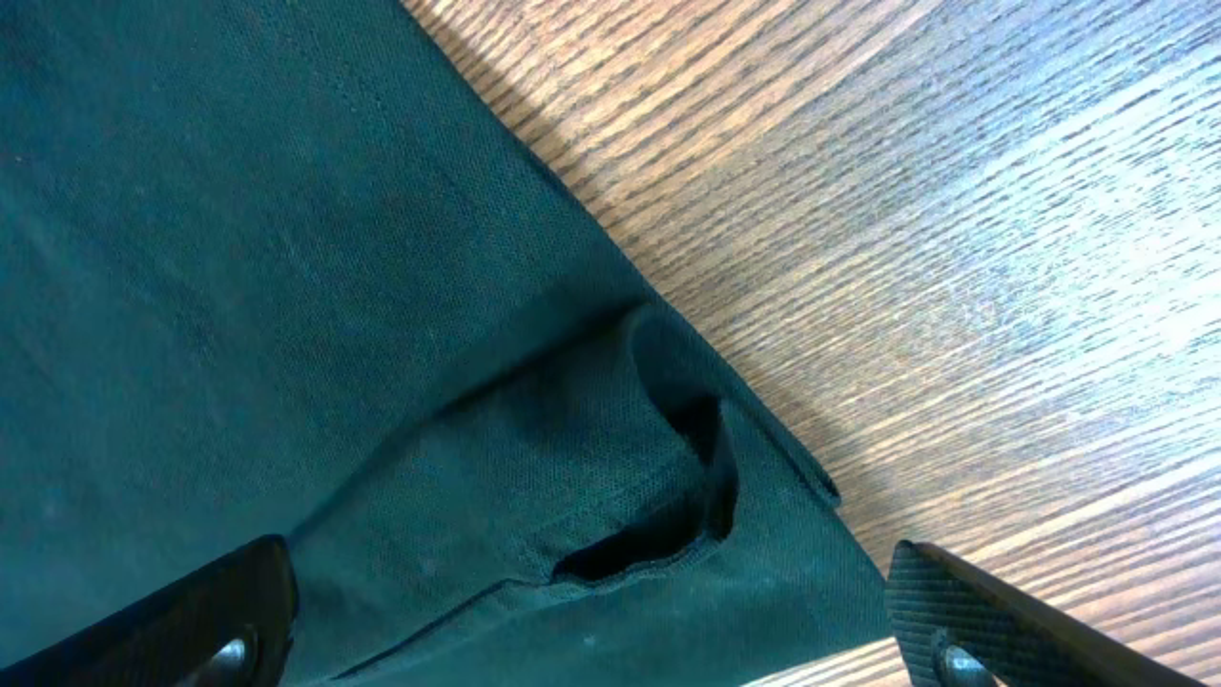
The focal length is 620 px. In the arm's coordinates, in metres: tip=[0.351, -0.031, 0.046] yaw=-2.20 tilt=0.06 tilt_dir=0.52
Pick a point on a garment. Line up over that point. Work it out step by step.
Garment: pixel (346, 352)
Going straight down, the gripper lands at: (617, 414)
Offset right in the picture ≈ -0.065 m
Offset up in the picture ≈ 0.010 m
Picture right, in the arm's axes = (cos(yaw), sin(yaw)) = (cos(-2.20), sin(-2.20)) = (-0.589, -0.808)
Picture up, in the arm's axes = (-sin(yaw), cos(yaw)) = (0.808, -0.589)
Move = offset right × picture right + offset up × picture up = -0.065 × (-0.589, -0.808) + 0.010 × (0.808, -0.589) = (0.046, 0.047) m
New position = tip + move = (0.351, -0.031) + (0.046, 0.047) = (0.397, 0.016) m
Length of the move = √(0.046² + 0.047²) = 0.066 m
Lined up already (within 0.02 m)? 0.066 ≥ 0.02, so no
